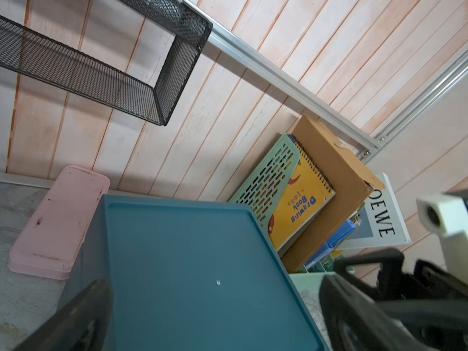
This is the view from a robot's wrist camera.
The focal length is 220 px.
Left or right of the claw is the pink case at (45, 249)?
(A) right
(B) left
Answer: B
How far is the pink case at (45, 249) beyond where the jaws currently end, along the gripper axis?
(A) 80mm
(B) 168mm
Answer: B
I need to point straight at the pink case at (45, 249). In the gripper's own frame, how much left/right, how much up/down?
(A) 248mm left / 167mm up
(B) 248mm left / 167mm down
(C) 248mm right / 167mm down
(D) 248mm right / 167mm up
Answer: B
